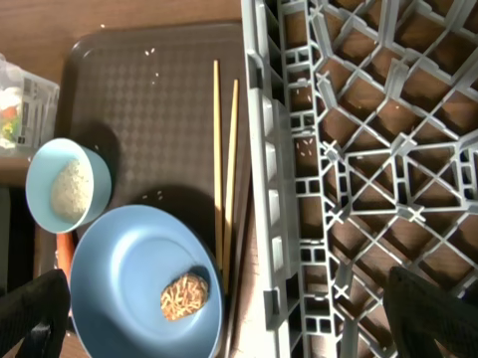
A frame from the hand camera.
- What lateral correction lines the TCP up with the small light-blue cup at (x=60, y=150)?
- About 8.8 inches to the left.
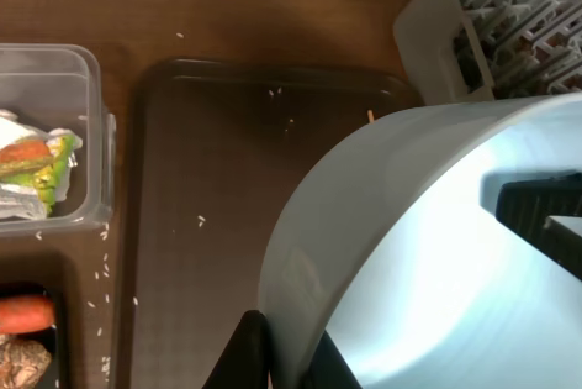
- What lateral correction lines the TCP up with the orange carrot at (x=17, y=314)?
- About 8.0 inches to the left.
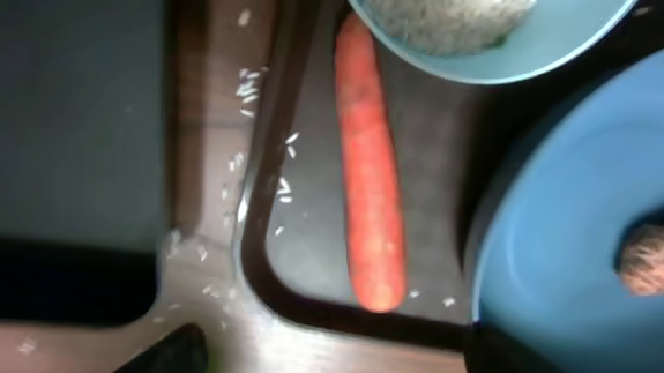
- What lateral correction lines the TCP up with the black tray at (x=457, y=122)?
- About 2.4 inches to the right.
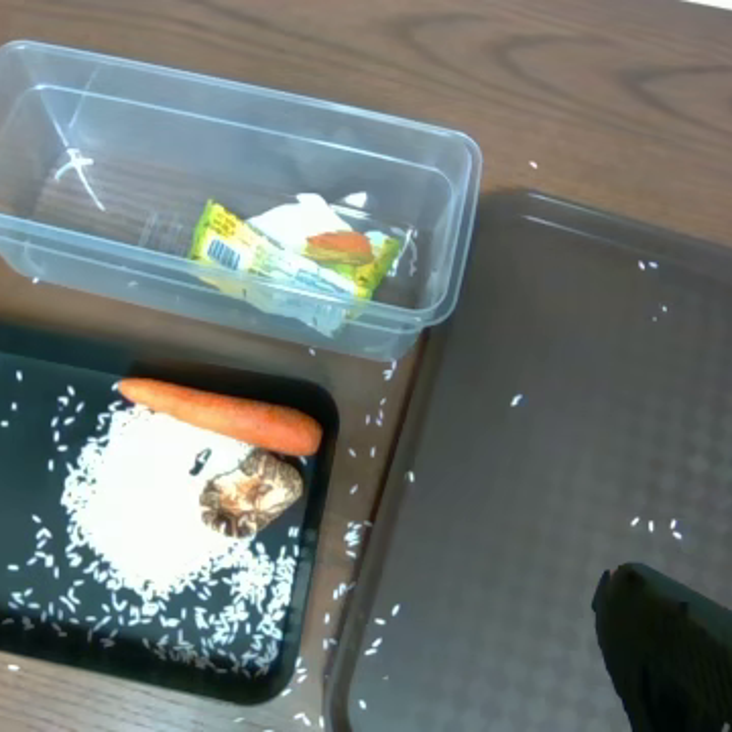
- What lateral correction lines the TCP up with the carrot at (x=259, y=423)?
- About 0.7 inches to the left.
